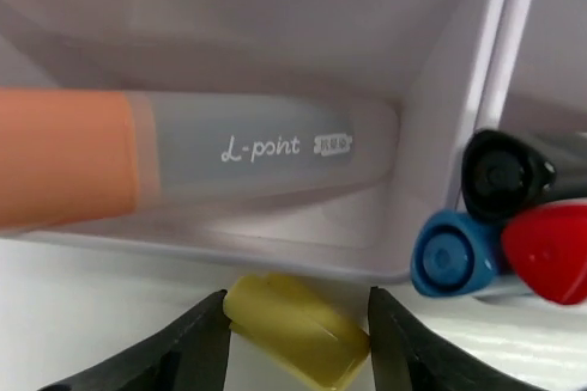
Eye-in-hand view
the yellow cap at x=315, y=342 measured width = 0.020 m
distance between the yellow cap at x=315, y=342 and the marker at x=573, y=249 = 0.085 m
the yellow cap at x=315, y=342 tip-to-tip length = 0.041 m
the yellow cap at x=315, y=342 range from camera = 0.129 m
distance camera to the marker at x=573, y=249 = 0.055 m
